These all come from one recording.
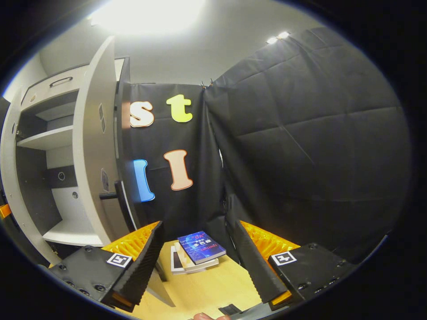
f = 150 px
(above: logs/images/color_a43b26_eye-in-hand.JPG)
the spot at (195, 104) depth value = 109.2 centimetres.
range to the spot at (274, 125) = 61.6 centimetres.
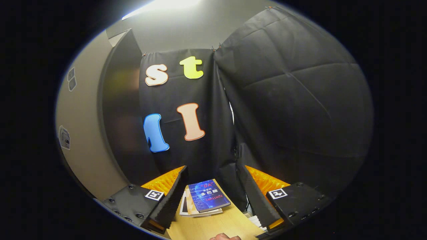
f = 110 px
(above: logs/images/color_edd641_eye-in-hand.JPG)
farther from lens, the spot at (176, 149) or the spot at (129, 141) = The spot at (176, 149).
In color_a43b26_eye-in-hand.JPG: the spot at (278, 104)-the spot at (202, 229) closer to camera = The spot at (278, 104).
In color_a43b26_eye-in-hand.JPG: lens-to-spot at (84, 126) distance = 10.4 centimetres.
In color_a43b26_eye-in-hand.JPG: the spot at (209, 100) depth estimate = 106.1 centimetres.
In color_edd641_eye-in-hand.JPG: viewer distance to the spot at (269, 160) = 53.2 centimetres.
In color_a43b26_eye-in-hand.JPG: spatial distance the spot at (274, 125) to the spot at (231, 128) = 31.0 centimetres.
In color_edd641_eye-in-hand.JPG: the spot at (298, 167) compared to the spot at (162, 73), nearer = The spot at (298, 167).
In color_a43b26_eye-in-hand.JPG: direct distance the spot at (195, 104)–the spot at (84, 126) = 110.1 centimetres.
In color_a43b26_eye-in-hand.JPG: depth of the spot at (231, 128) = 87.0 centimetres.
